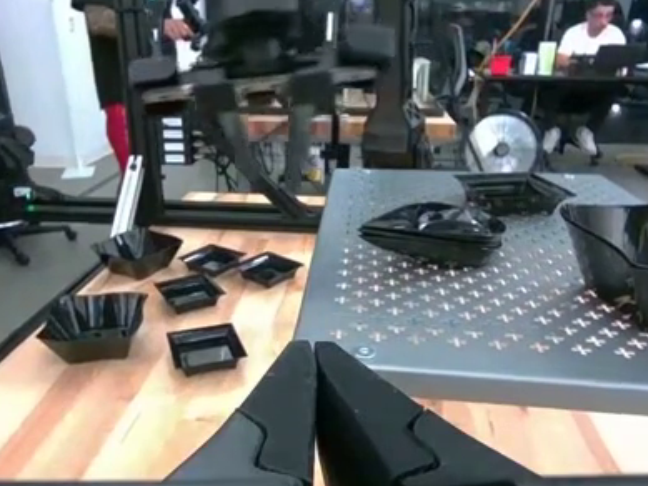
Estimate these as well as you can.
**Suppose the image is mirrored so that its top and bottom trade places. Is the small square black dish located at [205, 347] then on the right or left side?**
Left.

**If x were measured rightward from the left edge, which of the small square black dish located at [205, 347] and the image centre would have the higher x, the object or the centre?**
The centre.

